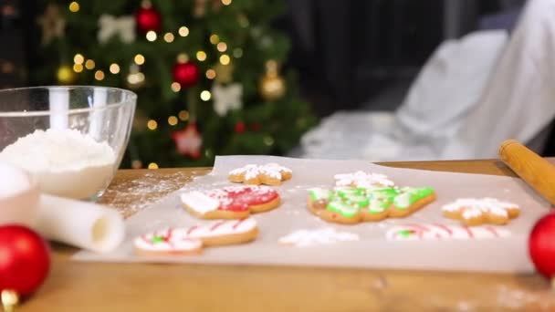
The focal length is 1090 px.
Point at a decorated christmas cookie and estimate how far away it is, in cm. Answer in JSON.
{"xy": [367, 202], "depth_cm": 97.2}
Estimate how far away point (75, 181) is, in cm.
100.3
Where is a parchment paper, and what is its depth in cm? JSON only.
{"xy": [370, 233], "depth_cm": 93.2}
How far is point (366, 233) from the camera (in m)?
0.93
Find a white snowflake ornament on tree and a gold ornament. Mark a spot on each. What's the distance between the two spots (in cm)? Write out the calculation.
White snowflake ornament on tree: at (116, 28), depth ~ 197.5 cm
Gold ornament: at (272, 82), depth ~ 209.7 cm
Gap across the image ~ 29.5 cm
Depth gap = 209.7 - 197.5 = 12.2 cm
Straight-line distance = sqrt(gap across the image**2 + depth gap**2) = sqrt(29.5**2 + 12.2**2) = 31.9 cm
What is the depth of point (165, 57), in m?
1.99
